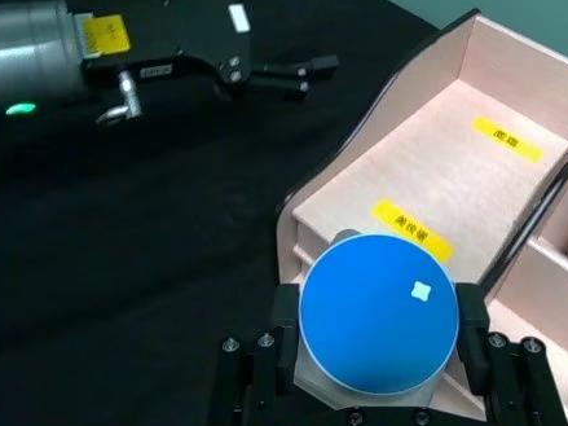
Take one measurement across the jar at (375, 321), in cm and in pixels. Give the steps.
Actual size ~ 4.7 cm
Edges: (299, 321), (458, 321)
Size in the image = 458 - 299 = 159 px
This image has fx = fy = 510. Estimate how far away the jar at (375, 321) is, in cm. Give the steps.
Distance from the camera = focal length * actual size / size in the image = 510 * 4.7 / 159 = 15.1 cm
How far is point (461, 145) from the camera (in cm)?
33.2
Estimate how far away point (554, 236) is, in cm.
32.3
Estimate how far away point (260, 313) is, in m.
0.33
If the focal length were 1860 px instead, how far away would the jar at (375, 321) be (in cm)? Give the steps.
Distance from the camera = focal length * actual size / size in the image = 1860 * 4.7 / 159 = 55.0 cm
